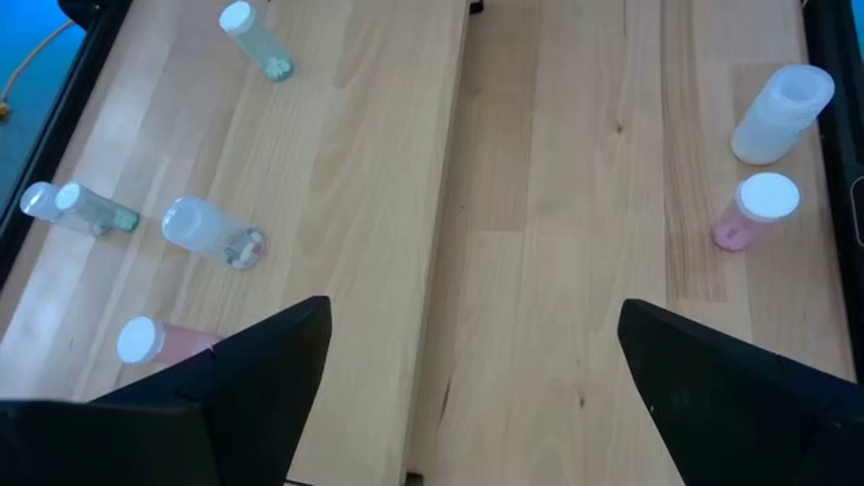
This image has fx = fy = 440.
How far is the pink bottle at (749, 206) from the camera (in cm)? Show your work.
Actual size ~ 2.8 cm
Endpoints: (737, 190), (767, 230)
Apparent size = sqrt((767 - 737)**2 + (230 - 190)**2) = 50 px
Distance = focal length * actual size / apparent size = 440 * 2.8 / 50 = 24.6 cm
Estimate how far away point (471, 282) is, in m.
0.321
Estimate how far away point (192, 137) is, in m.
0.451
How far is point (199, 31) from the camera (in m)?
0.508
